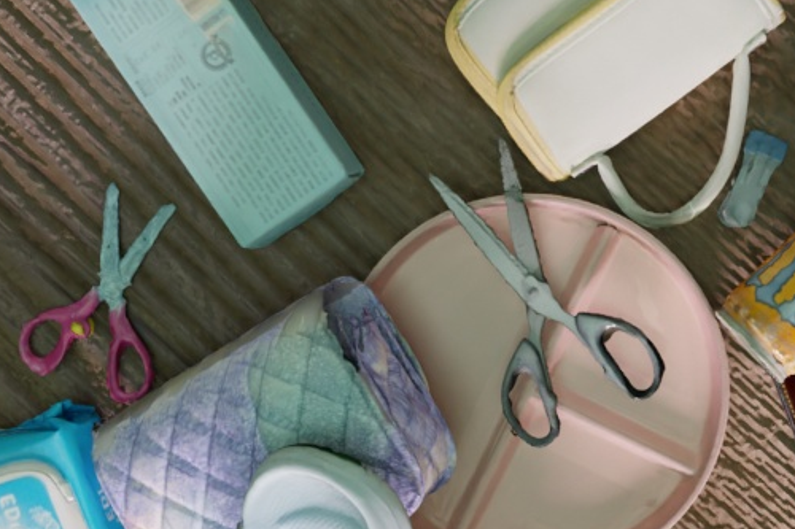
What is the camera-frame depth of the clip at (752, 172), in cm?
82.2
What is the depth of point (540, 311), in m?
0.814
